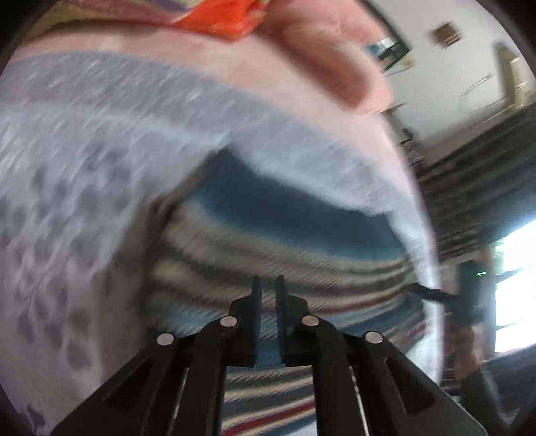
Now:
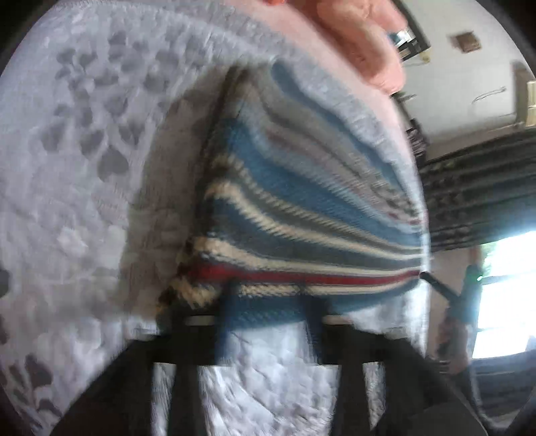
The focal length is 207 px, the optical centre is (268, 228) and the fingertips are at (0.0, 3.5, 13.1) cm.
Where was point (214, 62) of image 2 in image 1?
[142, 190]
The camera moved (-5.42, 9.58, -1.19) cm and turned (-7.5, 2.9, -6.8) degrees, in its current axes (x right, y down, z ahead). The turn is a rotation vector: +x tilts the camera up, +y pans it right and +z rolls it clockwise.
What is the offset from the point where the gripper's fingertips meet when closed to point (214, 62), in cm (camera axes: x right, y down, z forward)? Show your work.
Same point in image 1: (142, 190)
Lens distortion: noticeable, but triangulation still works here
Without the rotation = (142, 190) rotated by (7.5, -2.9, 6.8) degrees = (129, 143)
Shift in x = 129 - 214 = -85 px
Pixels from centre = 129 - 268 = -139 px
Depth = (focal length × move right - pixels from centre × move ahead) / shift = (207 × (-5.42) - (-139) × (-1.19)) / (-85) = (-1121.94 - 165.41) / (-85) = -1287.35 / (-85) = 15.1 cm
Right of the camera ≈ -5.3 cm
Down from the camera ≈ -16.4 cm
From the fingertips = (right, down, depth) - fingertips = (-5.3, -16.4, 15.1) - (0.0, 3.5, 13.1) = (-5.3, -19.9, 2.0) cm
Between the fingers? no
